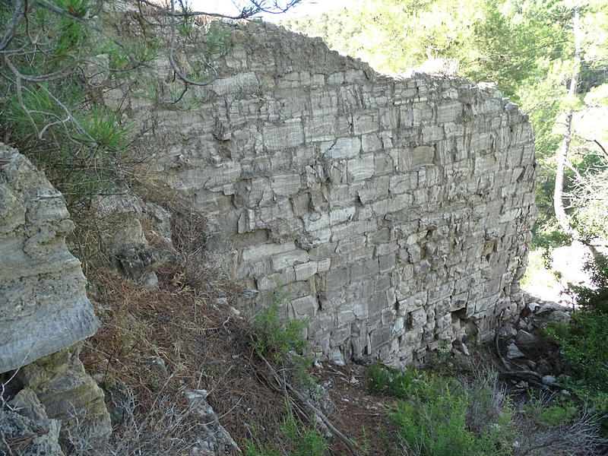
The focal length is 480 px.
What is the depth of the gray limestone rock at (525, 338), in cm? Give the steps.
Edge pixels: (515, 338), (536, 338)
Actual span: about 29.3 cm
Span in pixels = 536 - 515 = 21 px
Depth = focal length * actual span / span in pixels = 480 * 29.3 / 21 = 669.7 cm
